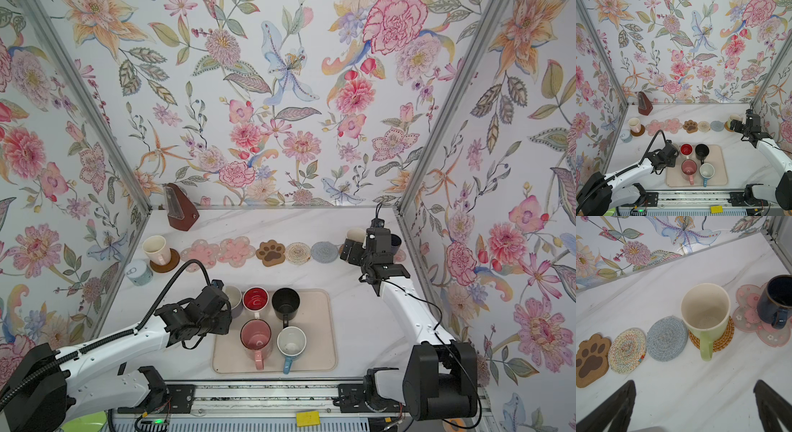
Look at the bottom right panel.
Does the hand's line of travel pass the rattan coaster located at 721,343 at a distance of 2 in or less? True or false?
False
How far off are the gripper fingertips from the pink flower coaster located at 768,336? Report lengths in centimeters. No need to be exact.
About 23 cm
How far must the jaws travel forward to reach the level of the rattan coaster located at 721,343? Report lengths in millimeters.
About 154 mm
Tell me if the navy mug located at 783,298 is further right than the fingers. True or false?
True
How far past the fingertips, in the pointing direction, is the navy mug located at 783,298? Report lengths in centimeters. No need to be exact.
About 17 cm
